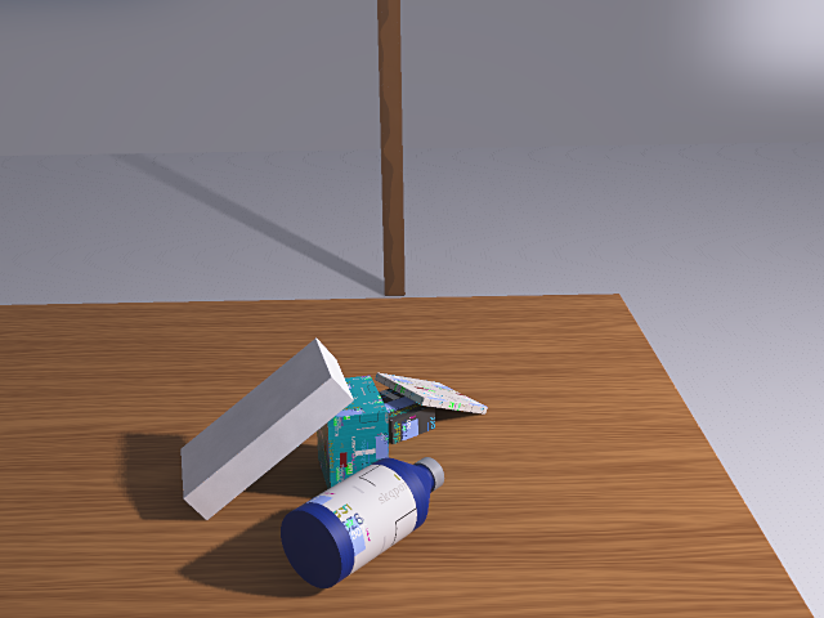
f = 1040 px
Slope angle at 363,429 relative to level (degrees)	90
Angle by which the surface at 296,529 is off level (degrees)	90
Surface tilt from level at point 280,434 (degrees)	90
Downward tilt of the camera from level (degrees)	20
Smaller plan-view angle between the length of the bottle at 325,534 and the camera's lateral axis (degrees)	51
